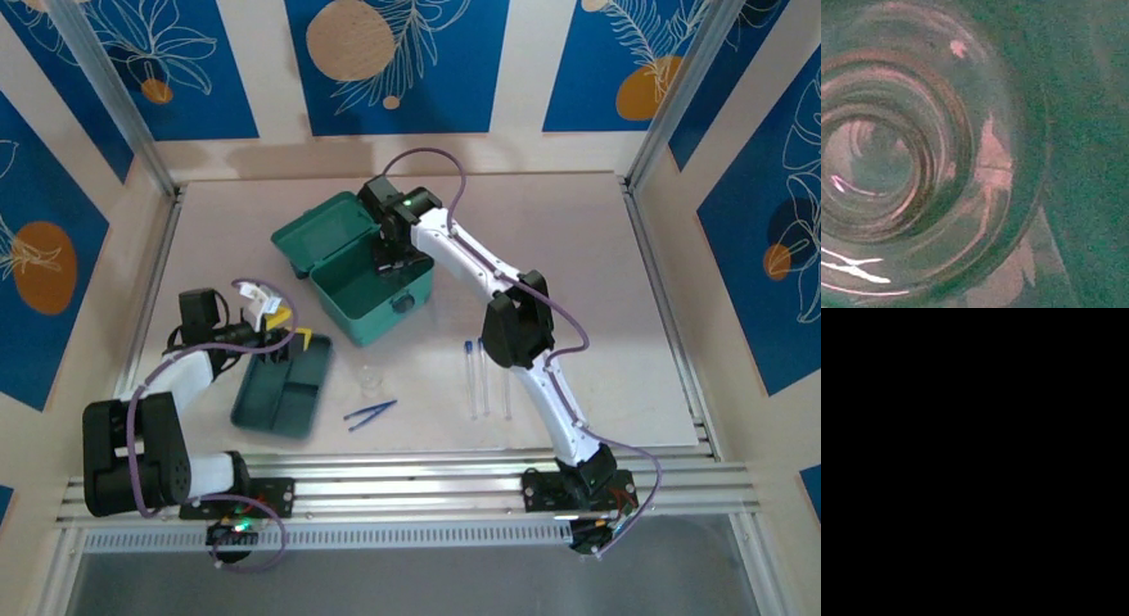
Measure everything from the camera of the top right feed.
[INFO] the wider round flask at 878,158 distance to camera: 11.6 cm.
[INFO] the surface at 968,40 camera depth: 12.3 cm.
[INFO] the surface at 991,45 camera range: 12.6 cm.
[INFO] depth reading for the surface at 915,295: 13.0 cm.
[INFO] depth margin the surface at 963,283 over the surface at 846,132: 2.1 cm.
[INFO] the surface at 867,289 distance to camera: 12.7 cm.
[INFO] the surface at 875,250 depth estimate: 12.4 cm.
